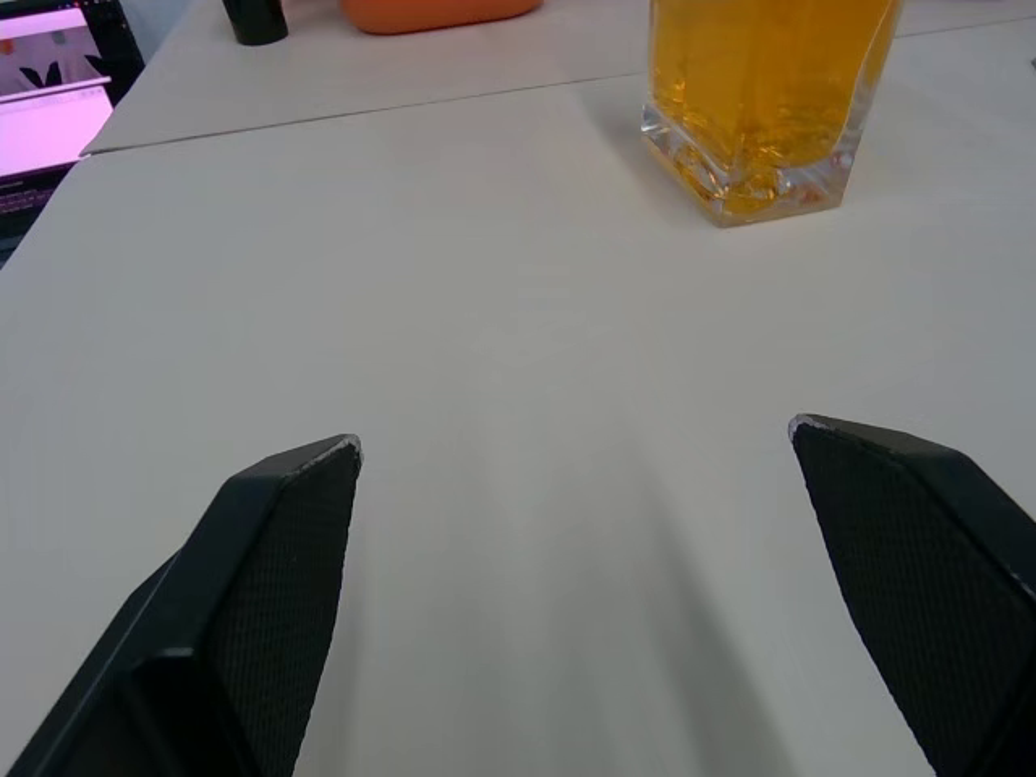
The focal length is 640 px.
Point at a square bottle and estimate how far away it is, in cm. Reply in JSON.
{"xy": [760, 97], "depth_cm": 22.3}
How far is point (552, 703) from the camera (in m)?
0.131
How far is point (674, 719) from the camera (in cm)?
12.7
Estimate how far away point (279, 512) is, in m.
0.070
